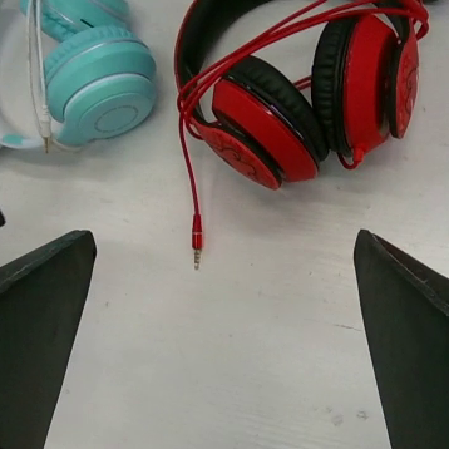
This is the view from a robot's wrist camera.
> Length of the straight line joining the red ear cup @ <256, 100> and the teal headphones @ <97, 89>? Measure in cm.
11.8
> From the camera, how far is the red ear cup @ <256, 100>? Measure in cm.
28.0
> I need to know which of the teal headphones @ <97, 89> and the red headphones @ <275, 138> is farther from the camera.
teal headphones
